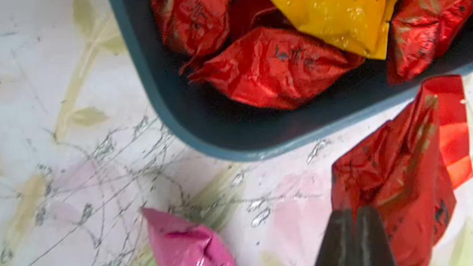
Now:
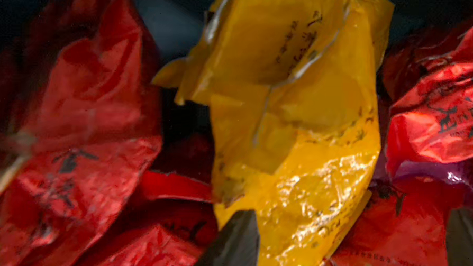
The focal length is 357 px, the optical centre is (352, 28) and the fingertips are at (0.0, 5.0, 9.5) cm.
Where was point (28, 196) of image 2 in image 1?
[186, 16]
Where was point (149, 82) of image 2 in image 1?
out of view
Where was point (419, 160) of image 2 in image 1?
out of view
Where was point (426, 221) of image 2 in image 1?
out of view
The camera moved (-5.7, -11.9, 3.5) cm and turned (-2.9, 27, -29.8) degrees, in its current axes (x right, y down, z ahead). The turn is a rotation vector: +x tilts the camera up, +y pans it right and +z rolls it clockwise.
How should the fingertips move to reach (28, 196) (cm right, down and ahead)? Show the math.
Match in image 1: (186, 16)
Lens distortion: small
With the camera's turn undone = (186, 16) rotated by (2.9, -27, 29.8) degrees = (-42, -185)
Disparity in y = -185 − 196 = -381 px
Pixels from centre = -185 − 28 = -213 px
Depth = (focal length × move down − pixels from centre × move ahead) ÷ disparity = (357 × (-11.9) − (-213) × 3.5) ÷ (-381) = (-4248.3 − (-745.5)) ÷ (-381) = -3502.8 ÷ (-381) = 9.2 cm
Right of the camera ≈ -8.4 cm
Down from the camera ≈ 4.1 cm
From the fingertips = (right, down, depth) − fingertips = (-8.4, 4.1, 9.2) − (0.0, 5.0, 9.5) = (-8.4, -0.9, -0.3) cm
Between the fingers? no
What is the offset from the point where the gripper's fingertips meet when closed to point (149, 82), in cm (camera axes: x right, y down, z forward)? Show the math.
Match in image 1: out of view, so can't triangulate
Estimated depth ≈ 10.0 cm
Right of the camera = (x − centre x) × depth ÷ focal length = (149 − 352) × 10.0 ÷ 357 = -5.7 cm
Down from the camera = (y − centre y) × depth ÷ focal length = (82 − 28) × 10.0 ÷ 357 = 1.5 cm
From the fingertips = (right, down, depth) − fingertips = (-5.7, 1.5, 10.0) − (0.0, 5.0, 9.5) = (-5.7, -3.5, 0.5) cm
Between the fingers? no
